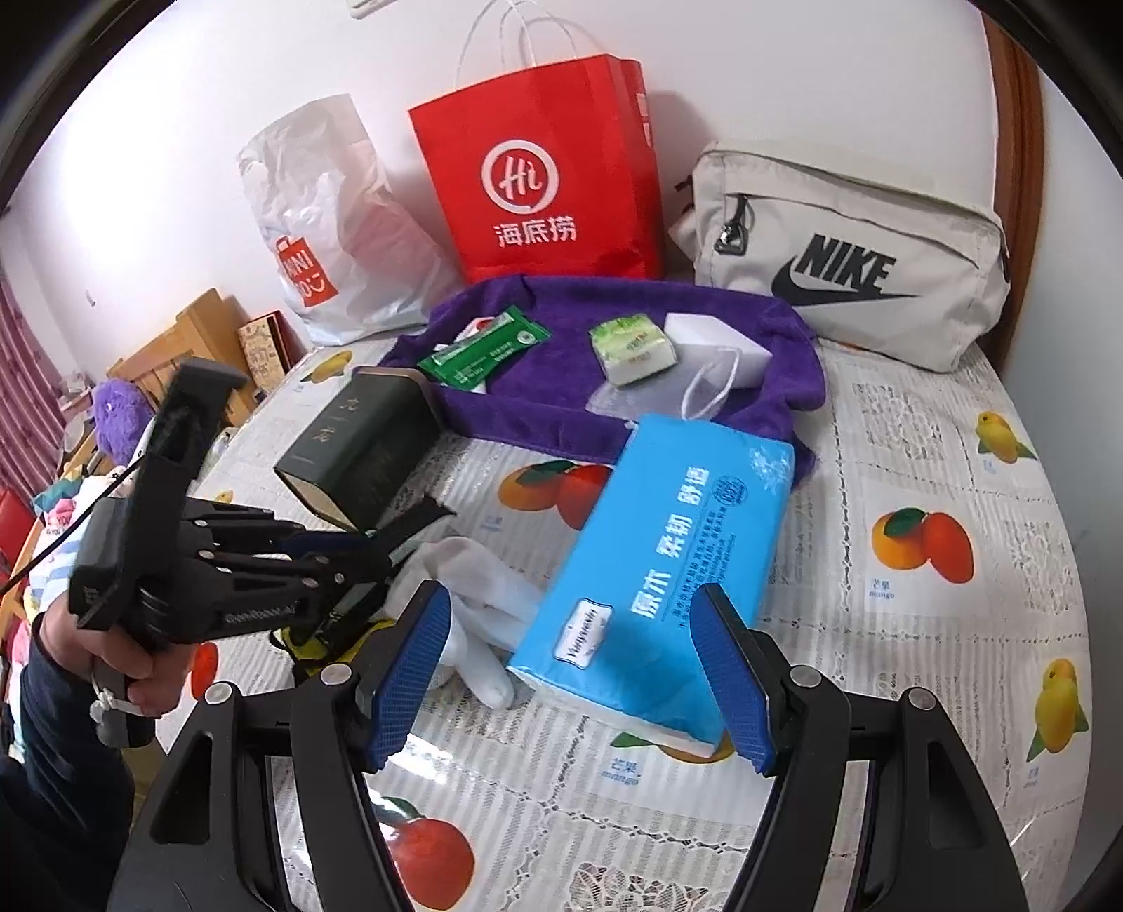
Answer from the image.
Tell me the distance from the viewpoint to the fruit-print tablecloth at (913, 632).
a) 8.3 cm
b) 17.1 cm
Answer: b
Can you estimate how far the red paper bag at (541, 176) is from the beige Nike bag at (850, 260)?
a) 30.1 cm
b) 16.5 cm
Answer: a
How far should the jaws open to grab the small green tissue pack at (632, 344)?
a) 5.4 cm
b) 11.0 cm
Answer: a
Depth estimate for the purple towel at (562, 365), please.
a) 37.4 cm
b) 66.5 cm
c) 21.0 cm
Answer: a
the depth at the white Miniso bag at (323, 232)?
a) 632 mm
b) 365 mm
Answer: b
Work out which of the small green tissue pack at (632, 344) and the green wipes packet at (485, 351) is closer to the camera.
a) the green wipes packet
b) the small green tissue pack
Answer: b
